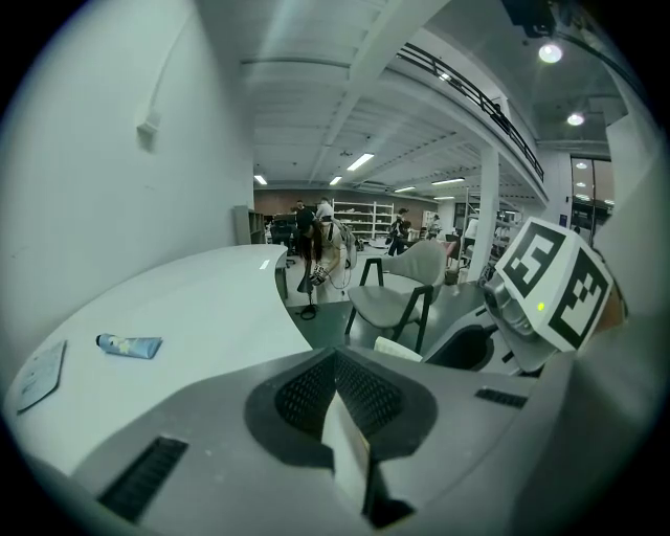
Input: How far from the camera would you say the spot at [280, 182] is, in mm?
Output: 4600 mm
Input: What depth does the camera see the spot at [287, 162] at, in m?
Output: 3.725 m
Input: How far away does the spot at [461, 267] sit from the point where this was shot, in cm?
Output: 280.2 cm
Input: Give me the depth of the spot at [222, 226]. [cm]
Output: 111.0 cm
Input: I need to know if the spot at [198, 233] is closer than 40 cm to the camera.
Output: No
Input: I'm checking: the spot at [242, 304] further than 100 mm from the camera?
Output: Yes
